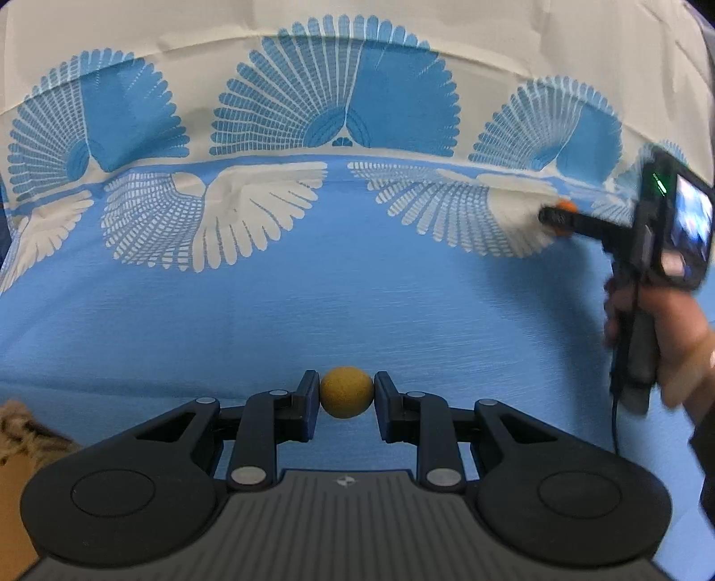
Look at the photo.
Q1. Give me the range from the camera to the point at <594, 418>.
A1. ~0.212 m

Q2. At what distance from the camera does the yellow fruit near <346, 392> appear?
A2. ~0.127 m

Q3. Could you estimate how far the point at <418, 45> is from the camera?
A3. ~0.256 m

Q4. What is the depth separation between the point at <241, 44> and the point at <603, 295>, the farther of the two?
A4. ~0.051 m

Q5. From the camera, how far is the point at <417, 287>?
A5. ~0.267 m

